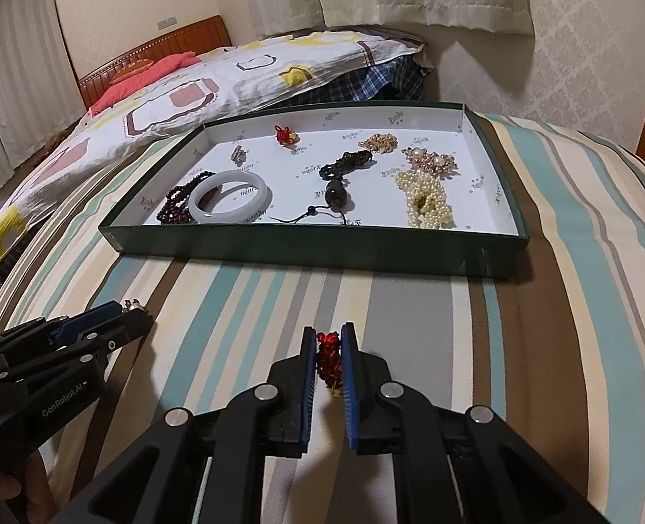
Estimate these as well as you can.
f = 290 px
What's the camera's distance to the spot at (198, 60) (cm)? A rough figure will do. Somewhere near 158 centimetres.
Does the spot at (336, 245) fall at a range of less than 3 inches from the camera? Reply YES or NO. NO
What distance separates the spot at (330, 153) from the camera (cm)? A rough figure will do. 27 centimetres.
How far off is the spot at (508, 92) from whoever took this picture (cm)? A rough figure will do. I'd say 59 centimetres.
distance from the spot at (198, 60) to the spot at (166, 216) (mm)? ~2090 millimetres
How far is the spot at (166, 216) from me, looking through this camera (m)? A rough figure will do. Maybe 0.23 metres.
